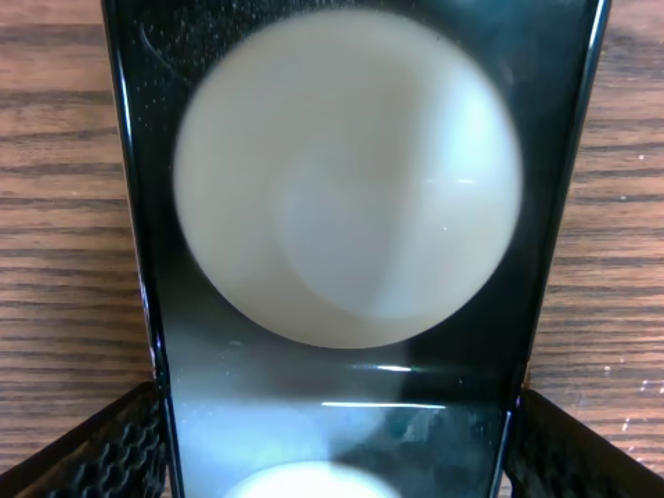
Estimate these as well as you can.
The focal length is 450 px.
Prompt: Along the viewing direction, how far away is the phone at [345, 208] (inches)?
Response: 2.9 inches

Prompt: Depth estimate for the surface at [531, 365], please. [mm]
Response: 93 millimetres

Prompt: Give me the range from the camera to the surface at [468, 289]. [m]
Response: 0.080 metres

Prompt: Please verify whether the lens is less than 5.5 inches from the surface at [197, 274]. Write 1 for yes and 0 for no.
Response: 1

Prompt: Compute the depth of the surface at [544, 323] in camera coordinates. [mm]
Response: 89 millimetres

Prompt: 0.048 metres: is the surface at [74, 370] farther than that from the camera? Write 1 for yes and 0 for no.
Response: 1

